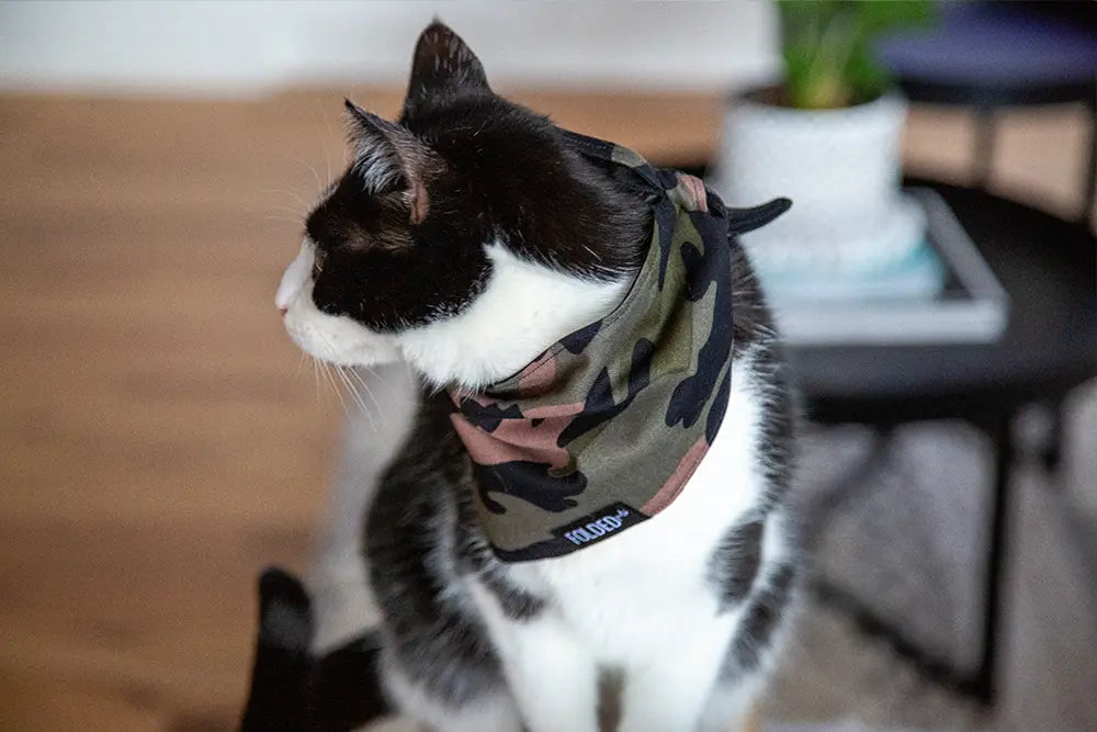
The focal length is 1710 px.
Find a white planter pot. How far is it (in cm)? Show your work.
Position in the image: (822, 183)
Endpoints: (723, 133), (920, 234)
Size in the image = sqrt((920 - 723)^2 + (234 - 133)^2) = 221 px
Physical size: about 16.5 cm
Distance = focal length * physical size / size in the image = 1710 * 16.5 / 221 = 127.7 cm
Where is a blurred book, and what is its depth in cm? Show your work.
Position in the image: (896, 293)
Endpoints: (773, 311), (997, 280)
Size in the image = sqrt((997 - 773)^2 + (311 - 280)^2) = 226 px
Physical size: about 16.4 cm
Distance = focal length * physical size / size in the image = 1710 * 16.4 / 226 = 124.1 cm
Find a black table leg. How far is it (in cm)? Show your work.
Position in the image: (995, 560)
Endpoints: (986, 702), (1006, 415)
Size in the image = sqrt((1006 - 986)^2 + (702 - 415)^2) = 288 px
Physical size: about 23.2 cm
Distance = focal length * physical size / size in the image = 1710 * 23.2 / 288 = 137.8 cm
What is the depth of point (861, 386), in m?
1.184
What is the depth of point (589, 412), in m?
0.822
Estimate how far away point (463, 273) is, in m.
0.813
